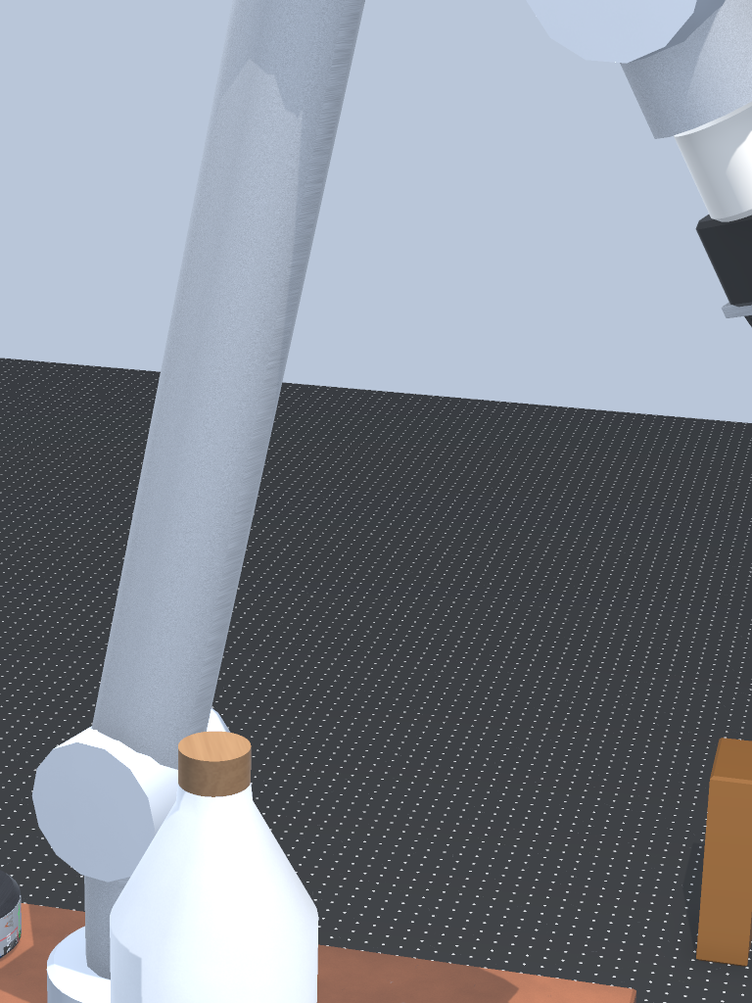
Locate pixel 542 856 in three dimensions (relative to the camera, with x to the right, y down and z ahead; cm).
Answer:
(24.5, 52.2, 337.5)

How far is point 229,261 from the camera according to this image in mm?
1134

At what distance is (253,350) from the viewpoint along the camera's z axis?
1.155 m

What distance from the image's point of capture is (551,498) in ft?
16.343

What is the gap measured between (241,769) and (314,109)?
0.344 metres

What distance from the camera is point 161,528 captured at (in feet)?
3.928

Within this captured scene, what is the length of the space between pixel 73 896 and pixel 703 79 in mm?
2453

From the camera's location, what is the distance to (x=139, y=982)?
941mm

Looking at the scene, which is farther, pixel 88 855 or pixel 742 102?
pixel 88 855

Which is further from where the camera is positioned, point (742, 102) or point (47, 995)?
point (47, 995)

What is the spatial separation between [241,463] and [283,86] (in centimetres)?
20.1

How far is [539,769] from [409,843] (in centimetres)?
34.2

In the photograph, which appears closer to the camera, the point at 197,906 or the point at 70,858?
the point at 197,906

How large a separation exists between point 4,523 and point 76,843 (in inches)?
138.66

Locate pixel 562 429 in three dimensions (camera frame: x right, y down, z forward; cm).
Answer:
(44.5, -17.2, 548.2)

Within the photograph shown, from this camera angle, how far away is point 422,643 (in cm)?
416.3

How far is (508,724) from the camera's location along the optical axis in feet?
12.557

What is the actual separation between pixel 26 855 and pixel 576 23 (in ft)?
8.422

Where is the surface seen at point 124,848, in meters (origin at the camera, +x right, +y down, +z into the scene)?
(-0.137, 0.189, 1.251)

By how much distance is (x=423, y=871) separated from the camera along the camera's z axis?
130.81 inches

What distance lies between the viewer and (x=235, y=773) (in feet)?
3.069
